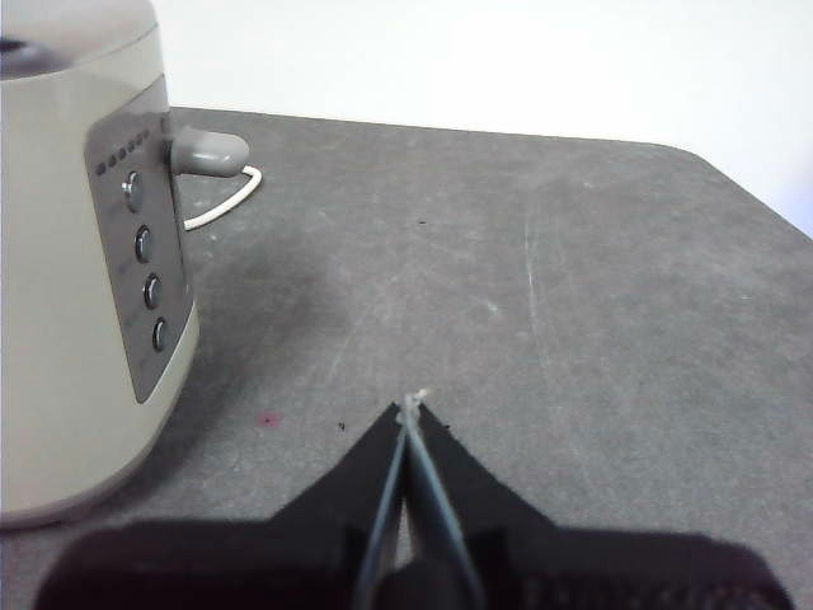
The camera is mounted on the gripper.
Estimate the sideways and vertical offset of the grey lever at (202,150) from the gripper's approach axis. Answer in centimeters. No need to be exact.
The gripper should go 9 centimeters to the left and 5 centimeters up.
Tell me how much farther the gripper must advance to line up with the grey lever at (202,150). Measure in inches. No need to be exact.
5 inches more.
